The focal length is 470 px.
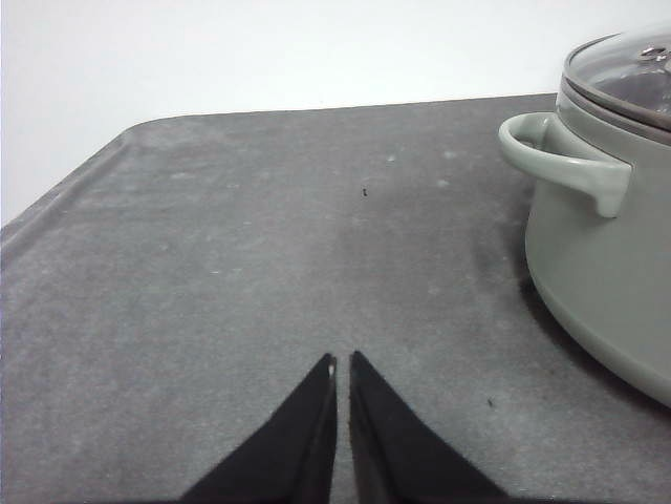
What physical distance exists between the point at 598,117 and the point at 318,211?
27.7 centimetres

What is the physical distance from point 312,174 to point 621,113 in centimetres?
35.8

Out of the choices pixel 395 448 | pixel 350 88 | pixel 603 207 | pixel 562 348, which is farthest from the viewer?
pixel 350 88

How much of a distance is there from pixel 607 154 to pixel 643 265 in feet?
0.162

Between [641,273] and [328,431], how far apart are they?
16.9 centimetres

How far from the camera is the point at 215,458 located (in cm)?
23.9

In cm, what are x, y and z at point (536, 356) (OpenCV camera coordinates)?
(10.9, 6.1, 28.0)

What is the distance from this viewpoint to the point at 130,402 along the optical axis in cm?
27.2

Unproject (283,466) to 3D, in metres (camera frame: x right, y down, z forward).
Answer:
(-0.011, 0.035, 0.077)

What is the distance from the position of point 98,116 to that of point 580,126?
29.00 inches

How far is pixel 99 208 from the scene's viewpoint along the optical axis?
1.599 ft

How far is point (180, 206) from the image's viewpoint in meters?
0.480

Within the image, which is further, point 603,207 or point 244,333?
point 244,333

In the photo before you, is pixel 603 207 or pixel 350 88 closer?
pixel 603 207

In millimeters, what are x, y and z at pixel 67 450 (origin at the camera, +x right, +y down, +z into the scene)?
(-146, 103, 248)

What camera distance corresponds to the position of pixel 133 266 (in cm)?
39.2

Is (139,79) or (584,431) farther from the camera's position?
(139,79)

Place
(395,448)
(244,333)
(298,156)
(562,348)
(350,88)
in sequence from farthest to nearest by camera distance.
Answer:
(350,88) → (298,156) → (244,333) → (562,348) → (395,448)

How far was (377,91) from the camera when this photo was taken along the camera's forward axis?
716 millimetres

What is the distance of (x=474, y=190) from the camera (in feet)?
1.519

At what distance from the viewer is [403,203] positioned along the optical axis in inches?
17.80

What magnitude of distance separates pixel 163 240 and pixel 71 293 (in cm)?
8.5

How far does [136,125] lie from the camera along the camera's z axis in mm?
735
